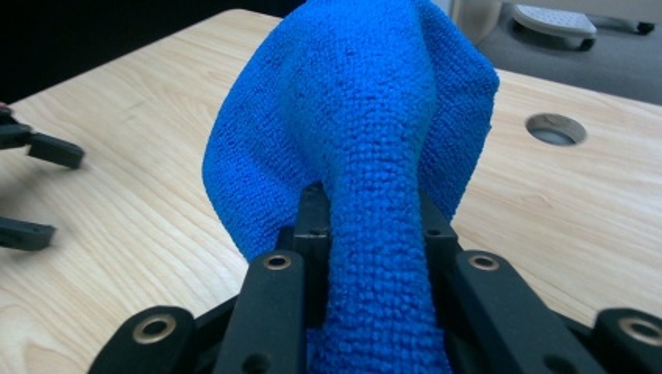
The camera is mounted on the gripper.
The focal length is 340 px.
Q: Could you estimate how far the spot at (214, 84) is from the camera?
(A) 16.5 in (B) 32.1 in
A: A
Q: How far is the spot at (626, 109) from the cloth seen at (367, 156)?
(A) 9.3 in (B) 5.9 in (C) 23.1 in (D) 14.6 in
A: D
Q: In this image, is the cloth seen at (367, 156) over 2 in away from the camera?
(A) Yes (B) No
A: A
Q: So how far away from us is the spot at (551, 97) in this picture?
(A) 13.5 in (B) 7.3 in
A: A
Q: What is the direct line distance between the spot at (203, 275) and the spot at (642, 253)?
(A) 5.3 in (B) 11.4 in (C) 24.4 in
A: B
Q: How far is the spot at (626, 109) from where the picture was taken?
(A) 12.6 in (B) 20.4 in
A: A
